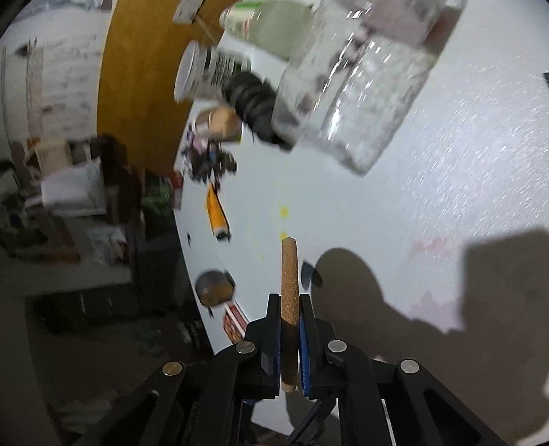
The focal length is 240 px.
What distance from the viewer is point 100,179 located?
965 millimetres

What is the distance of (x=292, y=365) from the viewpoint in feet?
0.288

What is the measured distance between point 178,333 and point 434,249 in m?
2.460

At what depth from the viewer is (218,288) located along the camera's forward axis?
0.329 meters

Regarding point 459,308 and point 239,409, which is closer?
point 239,409

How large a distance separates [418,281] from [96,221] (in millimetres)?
1788

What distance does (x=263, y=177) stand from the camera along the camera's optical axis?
264 mm

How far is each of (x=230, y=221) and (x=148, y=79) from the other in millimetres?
957

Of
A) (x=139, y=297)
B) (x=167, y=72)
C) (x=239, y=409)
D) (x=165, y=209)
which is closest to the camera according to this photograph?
(x=239, y=409)

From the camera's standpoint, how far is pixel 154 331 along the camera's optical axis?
1953 mm

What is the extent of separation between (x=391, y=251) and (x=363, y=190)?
48mm

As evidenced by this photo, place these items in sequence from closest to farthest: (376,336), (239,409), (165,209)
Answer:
(239,409)
(376,336)
(165,209)

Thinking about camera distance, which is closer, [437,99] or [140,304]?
[437,99]

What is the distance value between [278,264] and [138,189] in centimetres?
133.9

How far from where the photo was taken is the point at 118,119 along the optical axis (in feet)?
2.977

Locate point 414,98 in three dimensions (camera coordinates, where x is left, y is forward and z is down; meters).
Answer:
(-0.089, 0.118, -0.084)

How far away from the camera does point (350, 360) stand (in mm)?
65

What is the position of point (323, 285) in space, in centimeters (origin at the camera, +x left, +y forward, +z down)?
(-4.3, 19.9, 5.5)

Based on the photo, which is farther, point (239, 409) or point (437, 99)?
point (437, 99)

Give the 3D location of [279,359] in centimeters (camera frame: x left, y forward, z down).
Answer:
(-0.1, 7.2, 4.7)

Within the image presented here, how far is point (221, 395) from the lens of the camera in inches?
2.02

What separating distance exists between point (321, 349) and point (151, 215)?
147.6cm

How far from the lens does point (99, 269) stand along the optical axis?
1.631m
